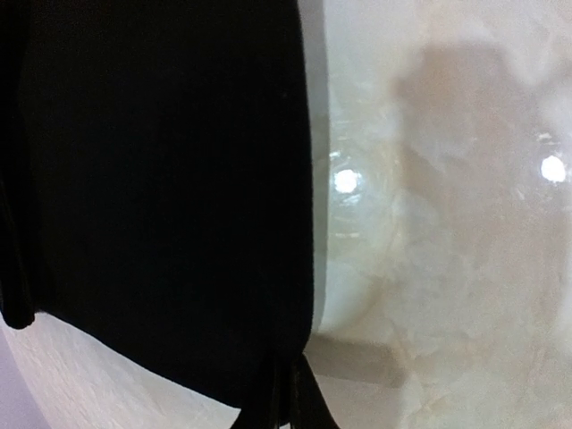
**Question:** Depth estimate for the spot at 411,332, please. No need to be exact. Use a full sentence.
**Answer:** The distance between the lens and the spot at 411,332 is 79 millimeters.

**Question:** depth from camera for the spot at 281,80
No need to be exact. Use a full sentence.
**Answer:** The estimated depth of the spot at 281,80 from the camera is 80 millimeters.

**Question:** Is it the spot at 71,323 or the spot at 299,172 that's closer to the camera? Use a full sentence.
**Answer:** Weighing the spot at 71,323 against the spot at 299,172 for camera distance, the nearer is the spot at 299,172.

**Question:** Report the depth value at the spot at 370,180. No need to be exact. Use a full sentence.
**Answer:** The spot at 370,180 has a depth from the camera of 77 millimeters.

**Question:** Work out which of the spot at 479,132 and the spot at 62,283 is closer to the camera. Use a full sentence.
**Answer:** For the spot at 479,132 versus the spot at 62,283, closer to the camera is the spot at 479,132.

